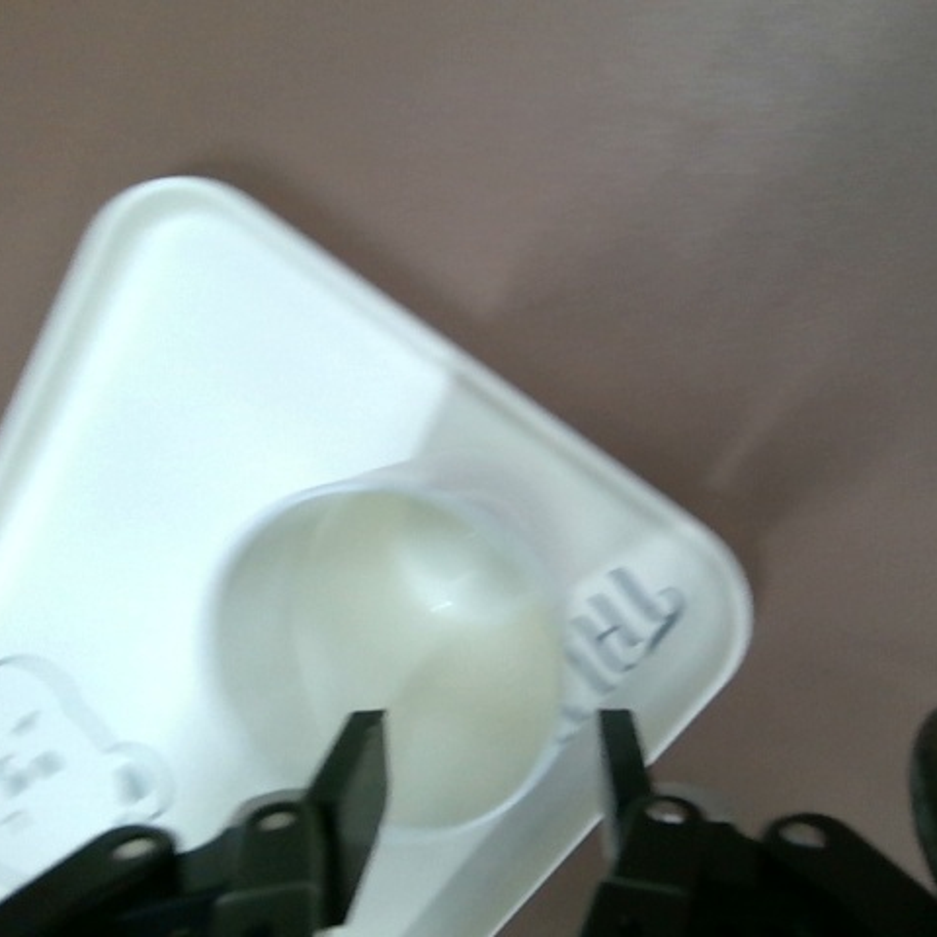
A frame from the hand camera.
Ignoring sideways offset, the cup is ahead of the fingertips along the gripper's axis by 5 cm.
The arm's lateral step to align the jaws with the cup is 3 cm left.
